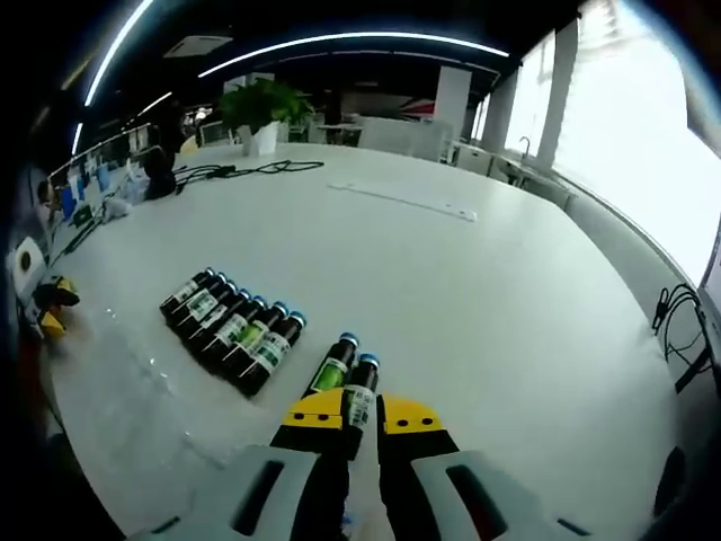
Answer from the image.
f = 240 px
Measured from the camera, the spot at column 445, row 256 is 290 mm away.
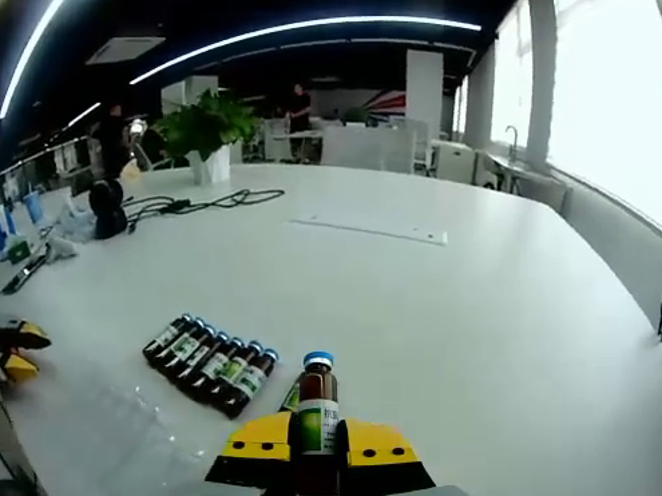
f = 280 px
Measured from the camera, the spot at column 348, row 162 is 1389 mm away.
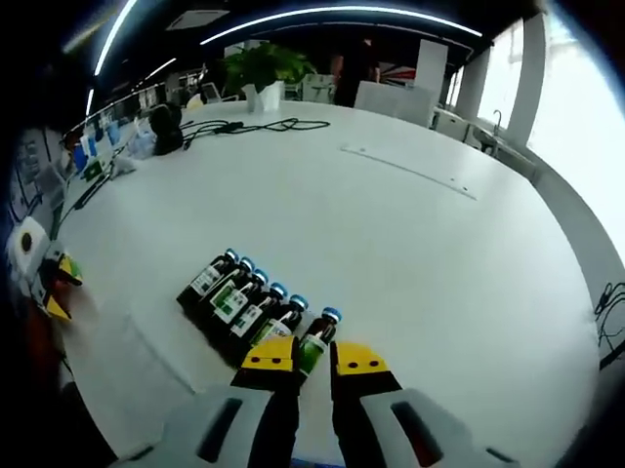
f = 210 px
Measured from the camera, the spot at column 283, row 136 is 448 mm away.
